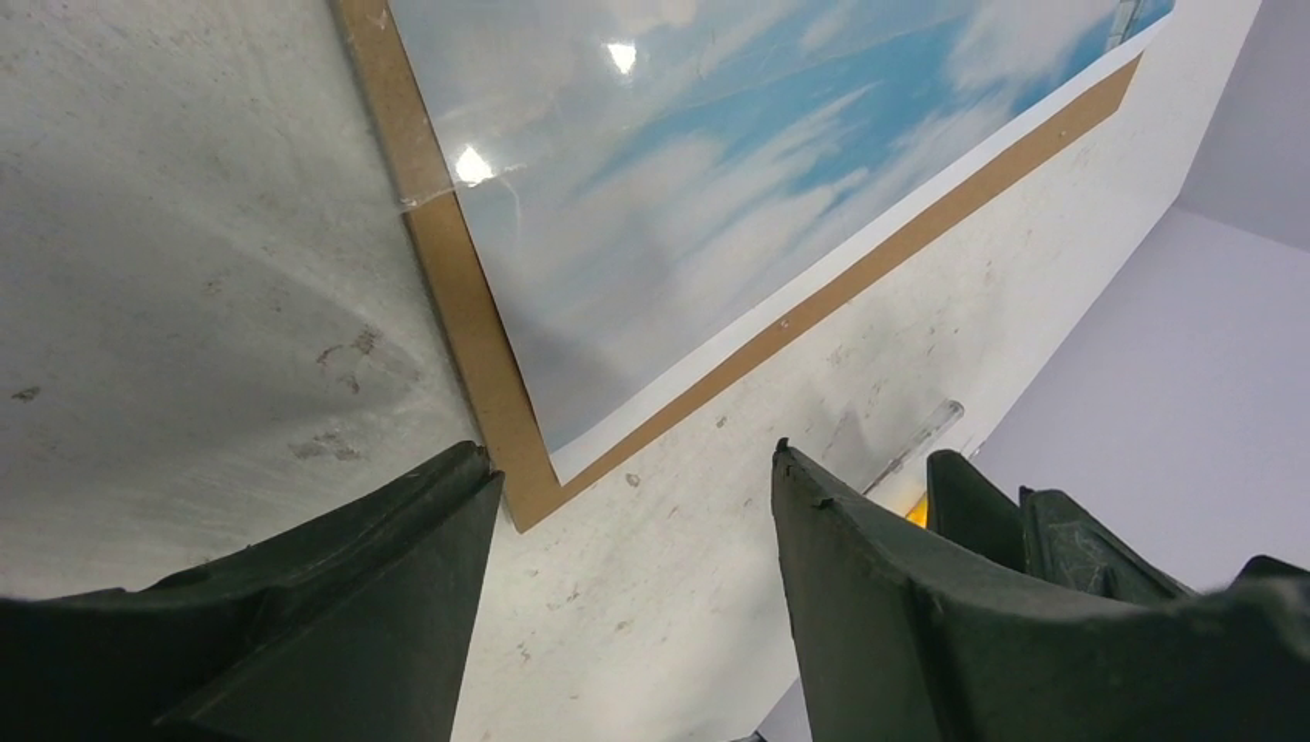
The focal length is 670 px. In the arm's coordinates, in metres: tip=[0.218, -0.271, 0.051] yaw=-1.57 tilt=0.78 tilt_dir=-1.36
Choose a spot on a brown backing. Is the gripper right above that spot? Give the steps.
Brown backing: at (456, 282)
Going straight down, the gripper lands at: (531, 375)
Error right in the image ~ -0.013 m
Error up in the image ~ 0.034 m
Image right, in the arm's axes = (cos(yaw), sin(yaw)) = (cos(-1.57), sin(-1.57)) = (0.001, -1.000)
Image up, in the arm's axes = (-sin(yaw), cos(yaw)) = (1.000, 0.001)
Move = error right * image right + error up * image up = -0.013 * (0.001, -1.000) + 0.034 * (1.000, 0.001) = (0.034, 0.013) m
New position = tip + move = (0.218, -0.271) + (0.034, 0.013) = (0.252, -0.258) m
Length of the move = sqrt(0.034**2 + 0.013**2) = 0.036 m
Lined up (within 0.02 m)? 0.036 >= 0.02, so no
